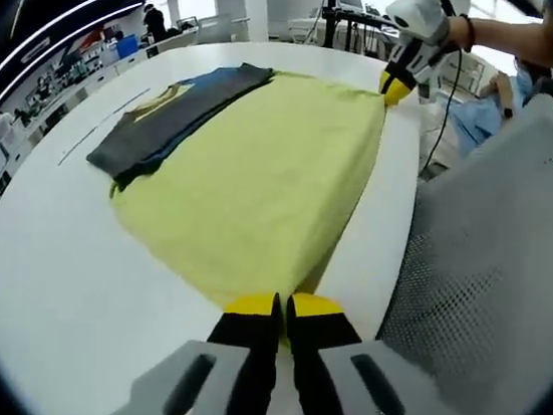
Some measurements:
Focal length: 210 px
> Estimate how far from the lens the spot at (x=245, y=80) is.
A: 43.2 inches
B: 23.3 inches
C: 6.8 inches
D: 12.6 inches
D
> Guess how far the spot at (x=193, y=320) is from the lens.
A: 7.1 inches
B: 2.1 inches
C: 4.7 inches
D: 3.1 inches
C
> delta depth the spot at (x=407, y=180) vs the spot at (x=340, y=315)?
A: 3.8 inches
B: 2.3 inches
C: 6.5 inches
D: 1.3 inches
A
